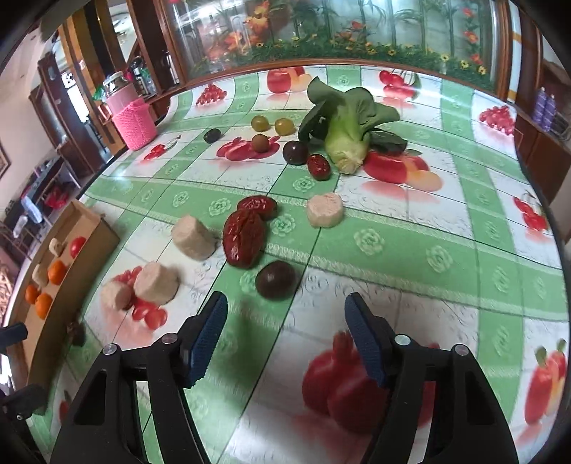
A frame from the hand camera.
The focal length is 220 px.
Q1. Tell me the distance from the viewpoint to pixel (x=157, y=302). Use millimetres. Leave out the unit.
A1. 140

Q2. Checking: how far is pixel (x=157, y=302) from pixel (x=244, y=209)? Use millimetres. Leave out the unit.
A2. 98

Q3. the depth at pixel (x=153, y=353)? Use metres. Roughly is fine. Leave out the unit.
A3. 0.06

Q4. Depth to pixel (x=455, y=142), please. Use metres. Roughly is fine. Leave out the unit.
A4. 0.22

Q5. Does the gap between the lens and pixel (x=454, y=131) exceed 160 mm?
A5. Yep.

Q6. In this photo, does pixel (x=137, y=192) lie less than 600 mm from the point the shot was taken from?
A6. Yep.

